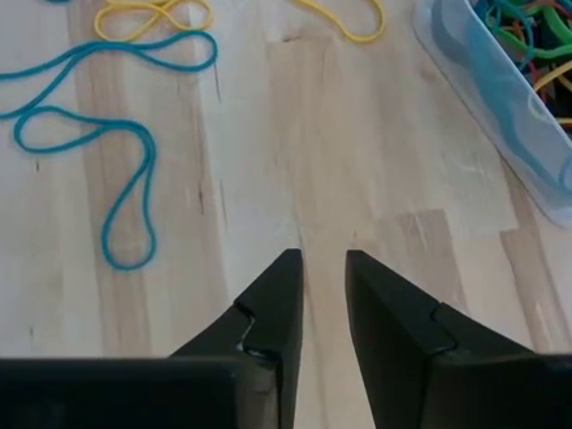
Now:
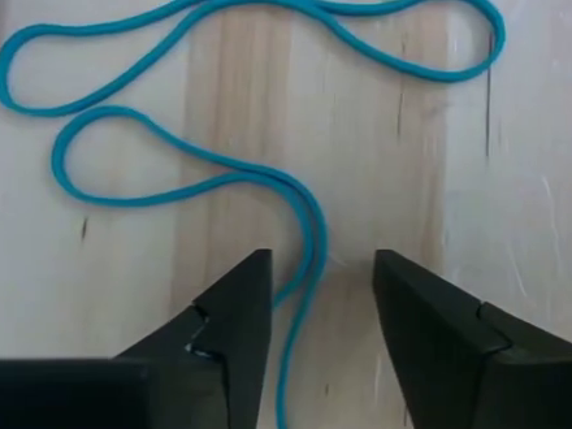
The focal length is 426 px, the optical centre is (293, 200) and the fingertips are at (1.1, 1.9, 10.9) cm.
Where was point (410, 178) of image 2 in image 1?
[187, 113]
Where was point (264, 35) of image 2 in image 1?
[110, 64]
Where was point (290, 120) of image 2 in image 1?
[129, 98]
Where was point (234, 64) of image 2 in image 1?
[98, 78]
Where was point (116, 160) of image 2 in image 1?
[47, 131]
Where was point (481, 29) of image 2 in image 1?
[208, 45]
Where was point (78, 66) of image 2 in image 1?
[18, 91]
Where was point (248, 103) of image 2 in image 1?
[108, 94]
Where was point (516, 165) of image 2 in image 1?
[232, 99]
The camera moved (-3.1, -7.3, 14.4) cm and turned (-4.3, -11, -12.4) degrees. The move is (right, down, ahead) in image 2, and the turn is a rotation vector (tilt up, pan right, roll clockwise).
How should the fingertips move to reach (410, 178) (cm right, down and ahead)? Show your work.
Same point in image 1: (187, 113)
Lens distortion: small
Corrected for the turn = (187, 113) rotated by (4.3, 11, 12.4) degrees = (293, 70)
Shift in x = 293 - 410 = -117 px
Pixels from centre = 293 - 293 = 0 px
Depth = (focal length × move right - pixels from centre × move ahead) / shift = (426 × (-3.1) - 0 × 14.4) / (-117) = (-1320.6 - 0) / (-117) = -1320.6 / (-117) = 11.3 cm
Right of the camera = (x - centre x) × depth / focal length = (410 - 293) × 11.3 / 426 = 3.1 cm
Down from the camera = (y - centre y) × depth / focal length = (178 - 200) × 11.3 / 426 = -0.6 cm
Offset = (right, down, depth) - fingertips = (3.1, -0.6, 11.3) - (1.1, 1.9, 10.9) = (2.0, -2.5, 0.4) cm
Between the fingers? no
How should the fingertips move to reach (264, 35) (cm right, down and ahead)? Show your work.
Same point in image 1: (110, 64)
Lens distortion: small
Corrected for the turn = (110, 64) rotated by (4.3, 11, 12.4) degrees = (231, 10)
Shift in x = 231 - 264 = -33 px
Pixels from centre = 231 - 293 = -62 px
Depth = (focal length × move right - pixels from centre × move ahead) / shift = (426 × (-3.1) - (-62) × 14.4) / (-33) = (-1320.6 - (-892.8)) / (-33) = -427.8 / (-33) = 13.0 cm
Right of the camera = (x - centre x) × depth / focal length = (264 - 293) × 13.0 / 426 = -0.9 cm
Down from the camera = (y - centre y) × depth / focal length = (35 - 200) × 13.0 / 426 = -5.0 cm
Offset = (right, down, depth) - fingertips = (-0.9, -5.0, 13.0) - (1.1, 1.9, 10.9) = (-2.0, -6.9, 2.1) cm
Between the fingers? no
